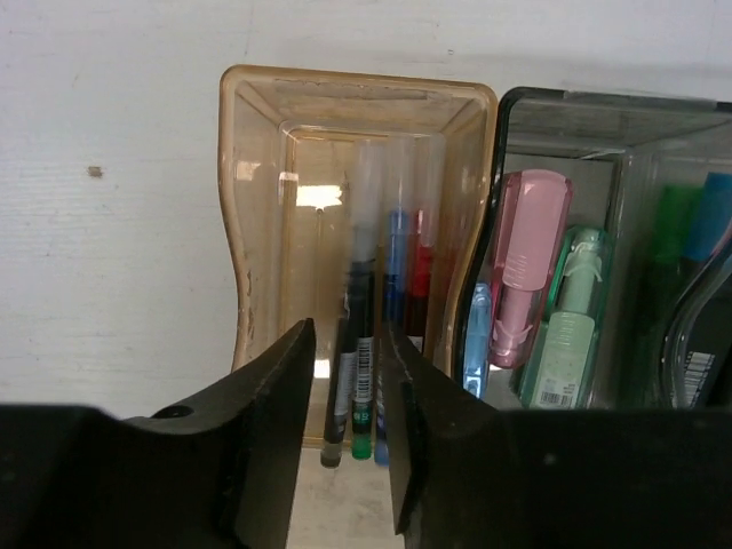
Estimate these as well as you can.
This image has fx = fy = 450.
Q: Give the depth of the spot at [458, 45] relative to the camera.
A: It's 18.5 cm away.
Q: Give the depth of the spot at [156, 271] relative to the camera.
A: It's 20.3 cm away.
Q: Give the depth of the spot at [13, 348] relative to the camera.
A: It's 21.1 cm away.
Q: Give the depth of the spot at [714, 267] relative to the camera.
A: It's 16.2 cm away.
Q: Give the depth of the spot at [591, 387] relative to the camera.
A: It's 20.3 cm away.
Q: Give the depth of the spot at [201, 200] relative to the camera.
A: It's 19.7 cm away.
